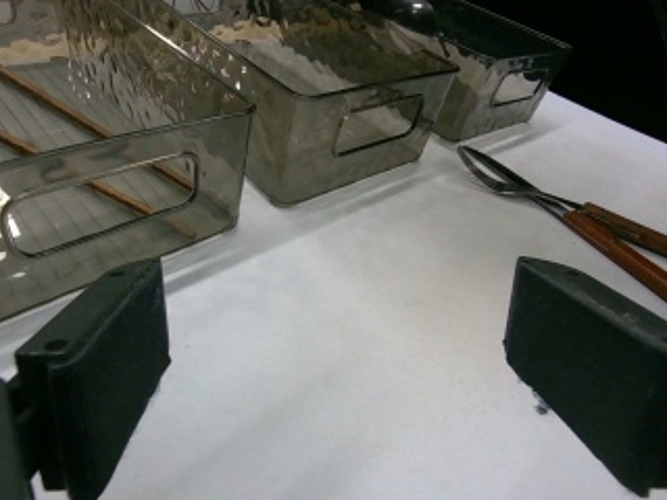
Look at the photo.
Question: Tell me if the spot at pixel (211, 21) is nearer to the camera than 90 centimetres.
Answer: Yes

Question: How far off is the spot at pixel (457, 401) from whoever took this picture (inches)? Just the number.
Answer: 8

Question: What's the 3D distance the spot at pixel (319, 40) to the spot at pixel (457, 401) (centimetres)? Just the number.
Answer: 35

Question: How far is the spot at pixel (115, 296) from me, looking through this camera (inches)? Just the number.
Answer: 3

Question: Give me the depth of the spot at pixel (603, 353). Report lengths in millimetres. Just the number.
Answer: 79

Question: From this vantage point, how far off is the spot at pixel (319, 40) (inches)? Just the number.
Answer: 17

